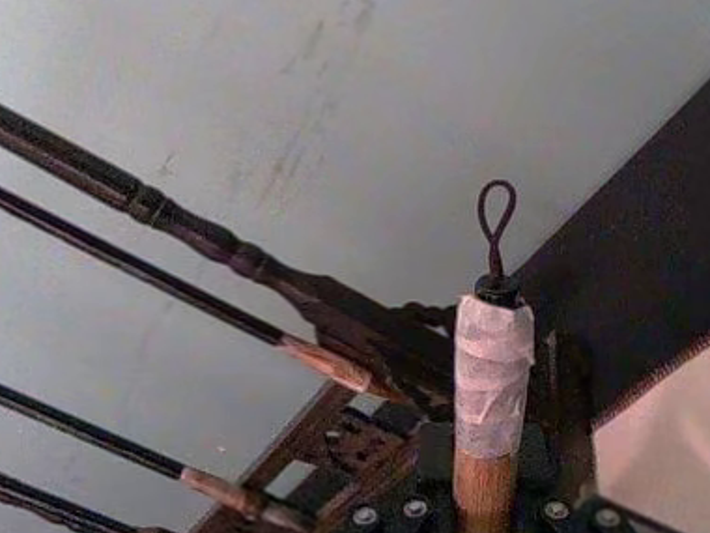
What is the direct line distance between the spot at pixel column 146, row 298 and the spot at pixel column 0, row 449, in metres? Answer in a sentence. Measured point to point, the spot at pixel column 146, row 298 and the spot at pixel column 0, row 449 are 0.297 m apart.
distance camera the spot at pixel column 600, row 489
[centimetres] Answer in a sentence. The camera sees the spot at pixel column 600, row 489 at a depth of 29.0 cm.
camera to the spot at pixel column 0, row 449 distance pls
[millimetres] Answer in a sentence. The spot at pixel column 0, row 449 sits 746 mm from the camera.
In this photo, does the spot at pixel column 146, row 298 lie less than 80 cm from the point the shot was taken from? Yep.
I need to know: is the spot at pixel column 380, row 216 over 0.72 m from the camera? Nope.
